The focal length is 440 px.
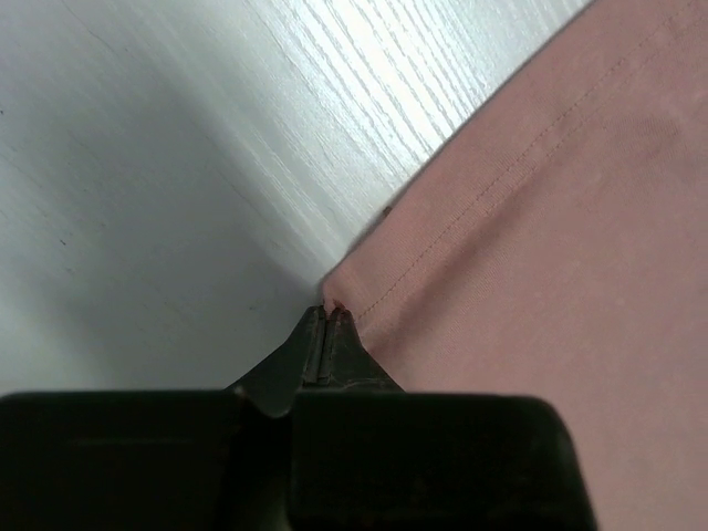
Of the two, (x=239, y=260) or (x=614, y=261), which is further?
(x=614, y=261)

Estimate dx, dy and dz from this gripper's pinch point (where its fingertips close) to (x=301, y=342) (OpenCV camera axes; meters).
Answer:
(-0.006, 0.001, -0.041)

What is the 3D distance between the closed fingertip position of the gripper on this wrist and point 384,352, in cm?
2.5

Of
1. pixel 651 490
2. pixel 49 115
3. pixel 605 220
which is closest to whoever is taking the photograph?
pixel 49 115

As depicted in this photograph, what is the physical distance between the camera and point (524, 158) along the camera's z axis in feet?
0.456

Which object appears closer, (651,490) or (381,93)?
(381,93)

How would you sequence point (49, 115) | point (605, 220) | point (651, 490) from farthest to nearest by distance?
1. point (651, 490)
2. point (605, 220)
3. point (49, 115)

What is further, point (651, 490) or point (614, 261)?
point (651, 490)

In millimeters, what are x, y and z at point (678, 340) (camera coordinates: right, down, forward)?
(141, 30, 181)

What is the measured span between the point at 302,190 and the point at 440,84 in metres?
0.051

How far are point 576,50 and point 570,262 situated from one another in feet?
0.230

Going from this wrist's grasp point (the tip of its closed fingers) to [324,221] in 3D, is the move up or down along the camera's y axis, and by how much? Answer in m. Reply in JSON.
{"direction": "up", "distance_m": 0.032}

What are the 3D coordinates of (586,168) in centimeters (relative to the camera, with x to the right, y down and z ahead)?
(8.0, -3.4, 14.3)

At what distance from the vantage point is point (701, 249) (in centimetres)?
16.4

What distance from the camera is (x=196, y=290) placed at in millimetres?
139

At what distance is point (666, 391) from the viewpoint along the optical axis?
7.57 inches

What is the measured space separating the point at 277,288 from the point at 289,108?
0.056 metres

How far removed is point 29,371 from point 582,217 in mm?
193

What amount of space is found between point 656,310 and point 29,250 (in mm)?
224

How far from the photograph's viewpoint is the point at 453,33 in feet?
0.399

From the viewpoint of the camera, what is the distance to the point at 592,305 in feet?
0.545

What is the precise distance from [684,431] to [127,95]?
0.880 ft

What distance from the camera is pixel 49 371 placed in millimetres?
142

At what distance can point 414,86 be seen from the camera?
12.6cm

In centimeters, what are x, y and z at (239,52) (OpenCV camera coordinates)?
(-2.8, -5.8, 11.5)

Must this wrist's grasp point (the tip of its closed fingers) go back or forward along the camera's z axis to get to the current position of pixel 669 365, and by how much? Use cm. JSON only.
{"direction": "forward", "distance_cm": 3.7}

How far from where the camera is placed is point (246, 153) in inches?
4.93
